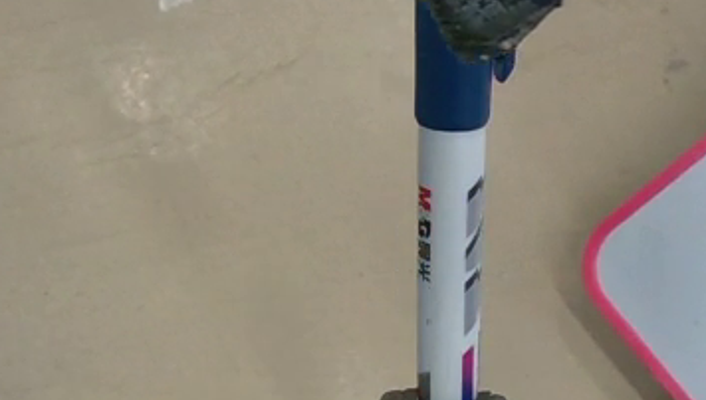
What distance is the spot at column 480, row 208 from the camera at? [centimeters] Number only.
12.9
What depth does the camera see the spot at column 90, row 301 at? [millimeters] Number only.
359
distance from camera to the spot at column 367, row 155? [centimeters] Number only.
38.3
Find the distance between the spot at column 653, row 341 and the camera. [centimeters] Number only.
33.5
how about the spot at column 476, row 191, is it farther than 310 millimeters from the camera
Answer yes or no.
No
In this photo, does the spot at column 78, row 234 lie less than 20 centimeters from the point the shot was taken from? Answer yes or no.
No
